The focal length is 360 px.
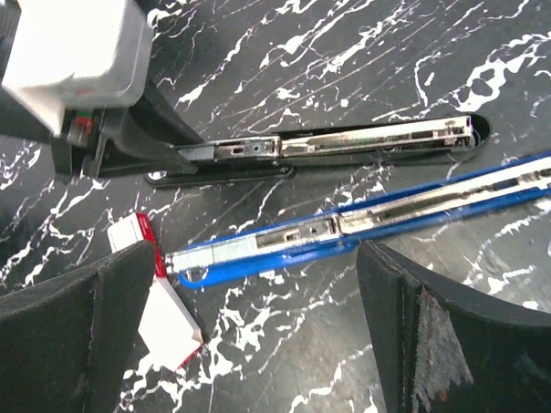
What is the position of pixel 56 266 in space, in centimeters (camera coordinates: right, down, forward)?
(-23.4, 6.4, 37.9)

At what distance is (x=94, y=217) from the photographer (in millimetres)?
373

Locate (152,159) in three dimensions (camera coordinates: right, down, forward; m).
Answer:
(-0.085, -0.033, 0.248)

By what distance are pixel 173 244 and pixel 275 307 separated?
0.371ft

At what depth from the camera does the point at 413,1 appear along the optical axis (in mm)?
285

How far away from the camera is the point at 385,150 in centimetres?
24.9

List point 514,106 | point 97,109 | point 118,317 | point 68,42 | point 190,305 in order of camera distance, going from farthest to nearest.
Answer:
point 190,305 > point 514,106 > point 97,109 > point 68,42 > point 118,317

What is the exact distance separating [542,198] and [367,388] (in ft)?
0.545

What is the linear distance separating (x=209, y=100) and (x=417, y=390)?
31.1cm

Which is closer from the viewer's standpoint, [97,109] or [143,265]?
[143,265]

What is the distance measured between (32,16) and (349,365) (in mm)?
258

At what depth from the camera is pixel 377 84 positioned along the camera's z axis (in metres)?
0.282

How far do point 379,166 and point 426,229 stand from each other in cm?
5.7

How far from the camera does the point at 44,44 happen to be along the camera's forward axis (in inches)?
5.34

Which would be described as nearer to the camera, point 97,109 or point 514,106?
point 97,109

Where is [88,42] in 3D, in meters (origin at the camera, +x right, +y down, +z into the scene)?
(-0.071, -0.062, 0.134)

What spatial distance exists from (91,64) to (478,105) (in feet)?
0.792

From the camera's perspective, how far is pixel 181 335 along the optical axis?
0.291 meters

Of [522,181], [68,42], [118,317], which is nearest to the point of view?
[118,317]

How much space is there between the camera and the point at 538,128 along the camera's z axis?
232 mm

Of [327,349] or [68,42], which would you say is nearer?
[68,42]

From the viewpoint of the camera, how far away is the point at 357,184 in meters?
0.271

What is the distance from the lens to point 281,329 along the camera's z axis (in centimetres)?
26.9
